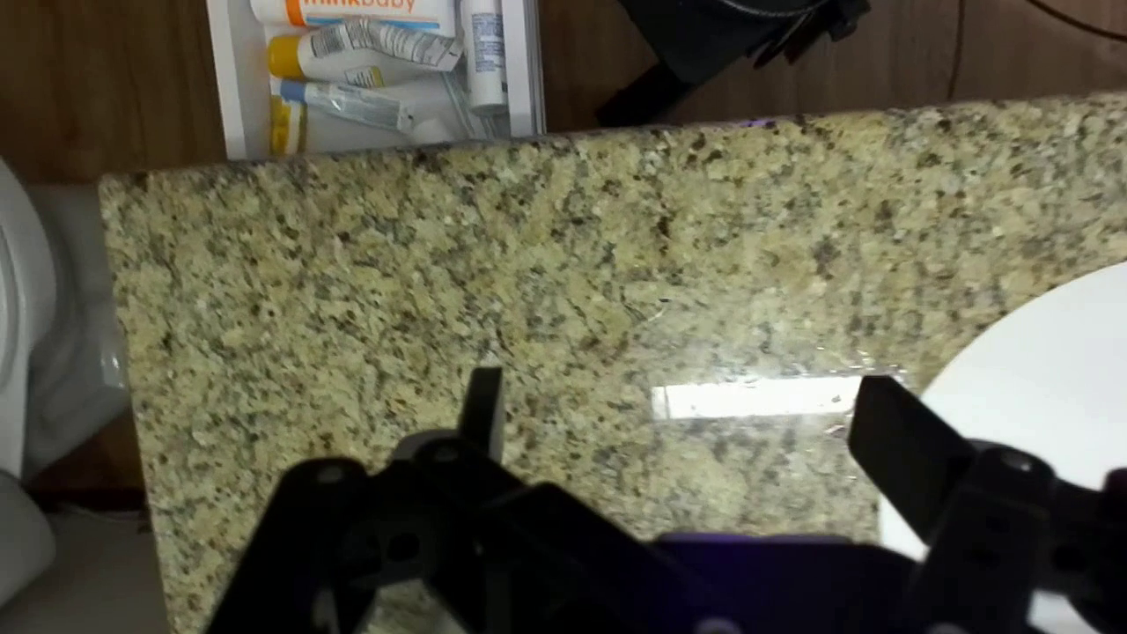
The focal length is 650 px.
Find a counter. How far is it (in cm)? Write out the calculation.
Position in the image: (351, 273)
Endpoints: (132, 407), (1019, 306)
Size in pixels = sqrt((1019 - 132)^2 + (407 - 306)^2) = 893 px
Physical size ≈ 62.2 cm
Depth = focal length * physical size / size in pixels = 650 * 62.2 / 893 = 45.3 cm
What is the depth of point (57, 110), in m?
1.38
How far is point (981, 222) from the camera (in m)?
0.41
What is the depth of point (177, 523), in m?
0.49
